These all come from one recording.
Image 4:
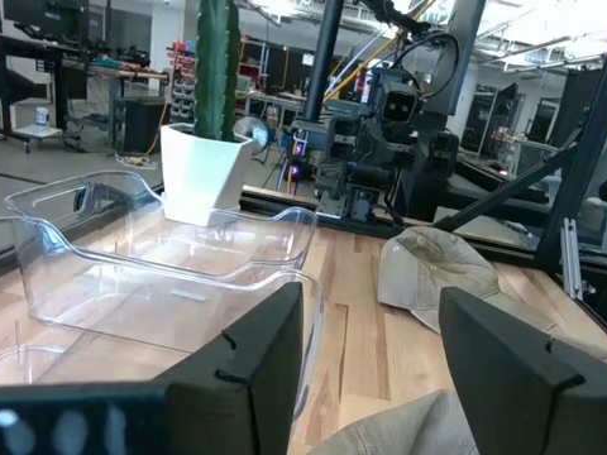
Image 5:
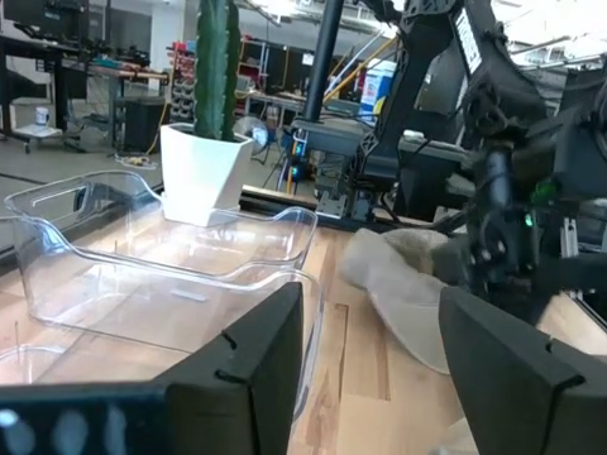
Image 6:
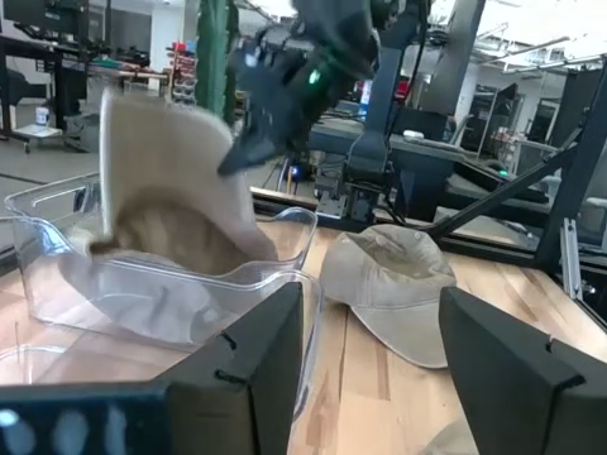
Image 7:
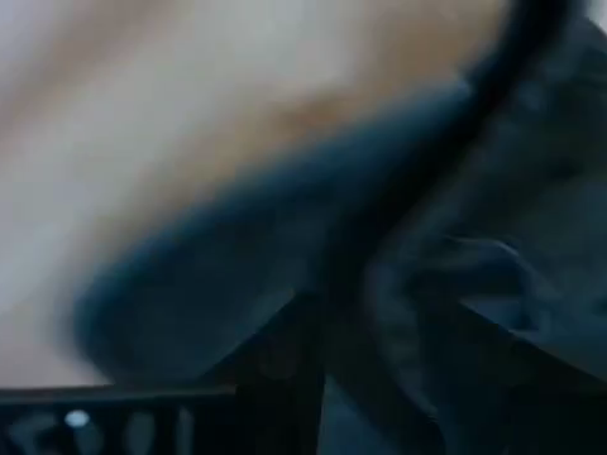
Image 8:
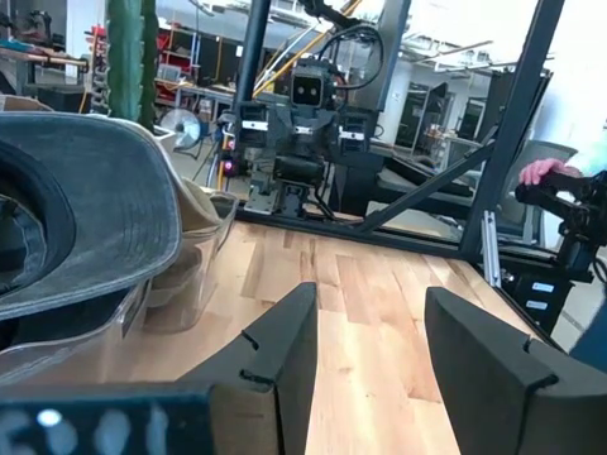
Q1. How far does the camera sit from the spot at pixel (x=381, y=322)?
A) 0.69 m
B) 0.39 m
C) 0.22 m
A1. B)

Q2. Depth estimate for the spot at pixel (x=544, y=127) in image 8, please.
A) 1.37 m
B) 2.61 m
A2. A)

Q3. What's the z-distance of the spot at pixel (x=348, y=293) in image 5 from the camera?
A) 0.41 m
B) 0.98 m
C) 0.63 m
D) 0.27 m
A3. A)

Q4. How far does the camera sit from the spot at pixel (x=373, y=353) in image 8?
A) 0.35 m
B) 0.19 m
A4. A)

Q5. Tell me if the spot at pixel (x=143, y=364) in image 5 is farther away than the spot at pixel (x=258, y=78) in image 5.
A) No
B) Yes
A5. A)

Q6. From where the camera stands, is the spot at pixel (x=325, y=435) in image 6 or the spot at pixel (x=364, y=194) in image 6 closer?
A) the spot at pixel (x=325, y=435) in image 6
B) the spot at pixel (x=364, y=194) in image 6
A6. A)

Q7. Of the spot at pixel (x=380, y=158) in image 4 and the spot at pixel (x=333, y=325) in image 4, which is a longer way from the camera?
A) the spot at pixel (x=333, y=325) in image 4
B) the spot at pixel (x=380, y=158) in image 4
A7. B)

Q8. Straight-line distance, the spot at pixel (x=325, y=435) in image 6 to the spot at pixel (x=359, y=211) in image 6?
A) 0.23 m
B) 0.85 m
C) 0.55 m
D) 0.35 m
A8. D)

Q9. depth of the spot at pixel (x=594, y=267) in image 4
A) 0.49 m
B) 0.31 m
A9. A)

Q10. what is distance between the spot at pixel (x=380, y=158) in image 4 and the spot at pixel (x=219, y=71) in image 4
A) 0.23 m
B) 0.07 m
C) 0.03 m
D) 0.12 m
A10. A)

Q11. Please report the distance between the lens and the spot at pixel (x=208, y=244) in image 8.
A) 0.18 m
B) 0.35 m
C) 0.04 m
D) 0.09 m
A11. B)

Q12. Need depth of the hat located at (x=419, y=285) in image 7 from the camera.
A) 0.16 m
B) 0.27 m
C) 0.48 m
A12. A)

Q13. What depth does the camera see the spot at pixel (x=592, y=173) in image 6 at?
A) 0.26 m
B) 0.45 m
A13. B)

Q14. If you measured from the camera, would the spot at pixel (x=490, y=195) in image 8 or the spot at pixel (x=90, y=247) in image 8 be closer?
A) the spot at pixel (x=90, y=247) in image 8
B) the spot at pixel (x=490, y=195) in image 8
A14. A)

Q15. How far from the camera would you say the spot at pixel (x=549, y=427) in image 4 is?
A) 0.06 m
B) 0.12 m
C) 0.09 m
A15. A)

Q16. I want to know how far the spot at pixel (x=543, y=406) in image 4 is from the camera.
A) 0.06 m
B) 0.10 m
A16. A)

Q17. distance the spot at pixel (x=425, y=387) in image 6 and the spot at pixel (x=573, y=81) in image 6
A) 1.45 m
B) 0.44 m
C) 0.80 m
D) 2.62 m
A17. A)

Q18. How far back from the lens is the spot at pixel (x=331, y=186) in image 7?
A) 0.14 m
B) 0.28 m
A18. A)

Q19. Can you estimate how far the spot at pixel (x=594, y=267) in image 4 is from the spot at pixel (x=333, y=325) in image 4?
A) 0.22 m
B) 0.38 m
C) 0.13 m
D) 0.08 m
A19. B)

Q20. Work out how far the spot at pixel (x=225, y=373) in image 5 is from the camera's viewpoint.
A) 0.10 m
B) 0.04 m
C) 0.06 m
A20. C)

